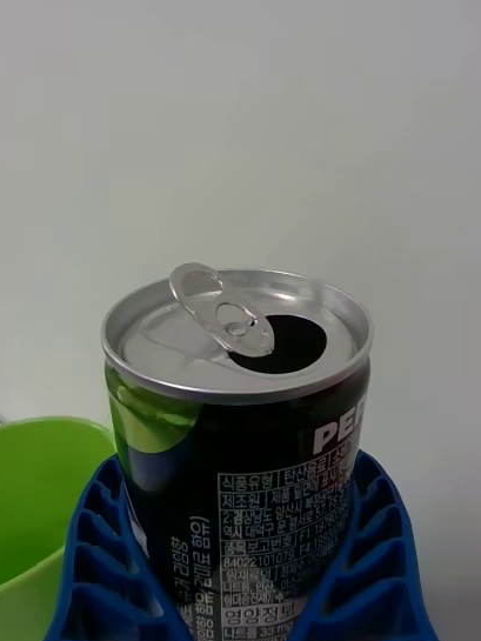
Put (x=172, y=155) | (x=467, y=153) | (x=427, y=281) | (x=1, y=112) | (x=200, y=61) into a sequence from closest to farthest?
(x=467, y=153) → (x=427, y=281) → (x=200, y=61) → (x=172, y=155) → (x=1, y=112)

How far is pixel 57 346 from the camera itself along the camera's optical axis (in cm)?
52.8

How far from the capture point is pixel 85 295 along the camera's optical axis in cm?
44.9

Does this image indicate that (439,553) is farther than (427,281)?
Yes

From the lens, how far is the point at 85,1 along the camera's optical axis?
315 mm

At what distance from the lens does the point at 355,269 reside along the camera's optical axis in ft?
0.86

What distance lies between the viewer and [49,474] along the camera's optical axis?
1.260ft

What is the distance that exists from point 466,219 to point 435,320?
0.181 feet

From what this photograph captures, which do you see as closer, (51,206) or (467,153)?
(467,153)

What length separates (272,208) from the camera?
0.28 metres

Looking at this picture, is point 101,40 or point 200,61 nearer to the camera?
point 200,61

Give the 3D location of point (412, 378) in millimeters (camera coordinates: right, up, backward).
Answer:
(98, -33, -265)

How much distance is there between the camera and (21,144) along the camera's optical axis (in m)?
0.42

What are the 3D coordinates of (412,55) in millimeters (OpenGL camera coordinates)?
(79, 121, -206)

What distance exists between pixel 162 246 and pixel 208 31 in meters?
0.15

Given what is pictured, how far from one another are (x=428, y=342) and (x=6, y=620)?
26.5cm

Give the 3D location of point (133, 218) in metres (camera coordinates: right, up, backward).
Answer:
(-0.085, 0.081, -0.364)

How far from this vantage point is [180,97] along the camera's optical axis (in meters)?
0.29

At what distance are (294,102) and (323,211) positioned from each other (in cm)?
6.1

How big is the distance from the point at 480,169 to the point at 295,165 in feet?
0.32

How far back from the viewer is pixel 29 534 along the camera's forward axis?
390 millimetres

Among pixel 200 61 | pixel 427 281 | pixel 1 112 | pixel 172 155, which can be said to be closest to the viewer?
pixel 427 281

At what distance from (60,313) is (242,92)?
1.073 ft
